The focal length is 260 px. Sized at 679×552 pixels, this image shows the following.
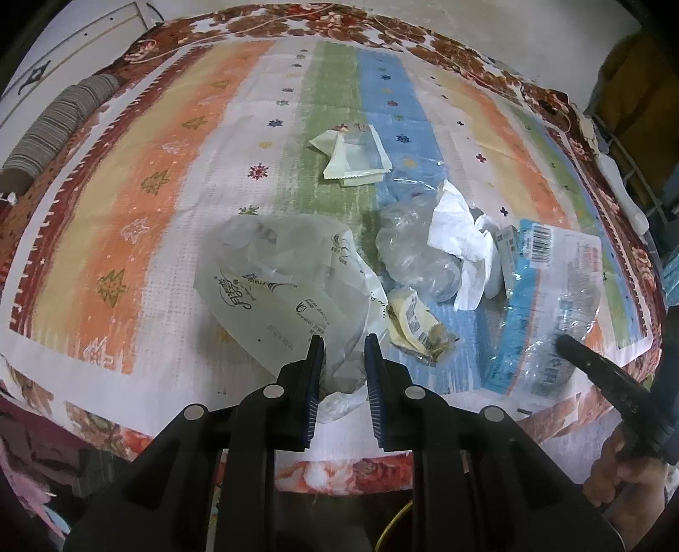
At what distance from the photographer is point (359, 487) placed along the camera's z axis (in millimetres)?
172

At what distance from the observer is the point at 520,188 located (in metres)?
0.36

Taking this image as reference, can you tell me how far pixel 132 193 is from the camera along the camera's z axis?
22.3cm

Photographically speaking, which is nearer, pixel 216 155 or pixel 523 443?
pixel 523 443

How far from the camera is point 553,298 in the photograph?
17.6cm

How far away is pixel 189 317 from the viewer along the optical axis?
0.620 ft

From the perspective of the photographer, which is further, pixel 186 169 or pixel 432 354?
pixel 186 169

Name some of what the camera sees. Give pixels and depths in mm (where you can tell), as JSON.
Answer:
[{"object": "striped multicoloured tablecloth", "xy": [149, 212], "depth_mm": 218}, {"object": "translucent white printed plastic bag", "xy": [280, 280]}]

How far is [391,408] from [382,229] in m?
0.16

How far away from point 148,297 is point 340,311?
7.39 inches

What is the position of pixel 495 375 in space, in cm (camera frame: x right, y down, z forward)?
(13.9, 8.7, 19.7)

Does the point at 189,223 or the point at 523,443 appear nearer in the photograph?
the point at 523,443

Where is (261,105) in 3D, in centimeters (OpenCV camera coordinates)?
(-12.8, -27.1, 32.4)

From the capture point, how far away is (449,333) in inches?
8.90

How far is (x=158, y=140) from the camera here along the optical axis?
264mm

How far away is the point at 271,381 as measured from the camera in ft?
0.60

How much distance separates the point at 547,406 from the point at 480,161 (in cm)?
38.1

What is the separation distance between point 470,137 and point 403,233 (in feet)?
1.19
